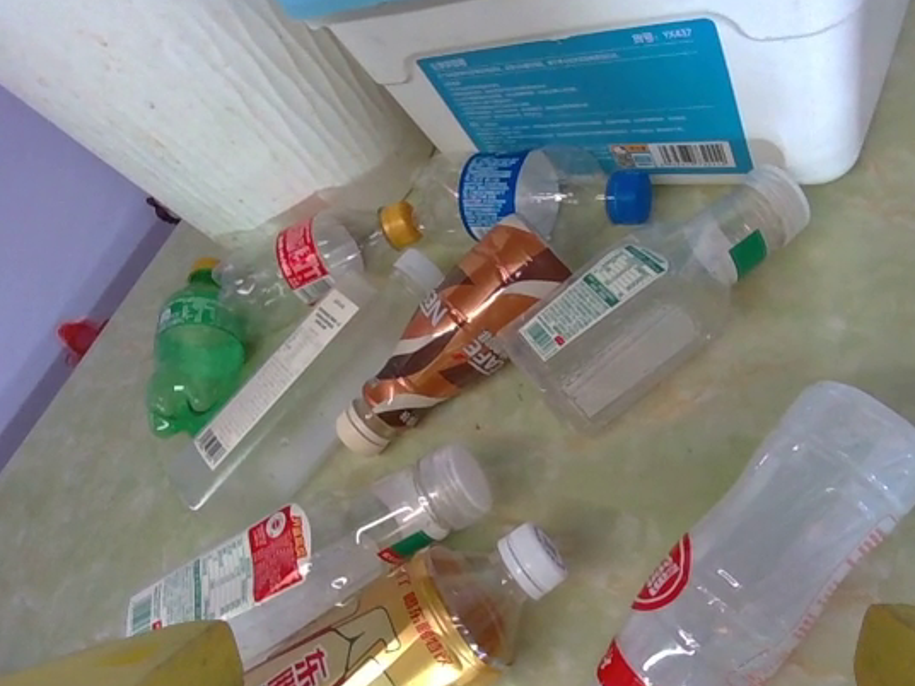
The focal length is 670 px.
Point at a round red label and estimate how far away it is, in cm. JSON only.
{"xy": [668, 579], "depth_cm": 24.5}
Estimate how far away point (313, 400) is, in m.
0.395
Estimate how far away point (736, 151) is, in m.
0.355
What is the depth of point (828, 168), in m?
0.347
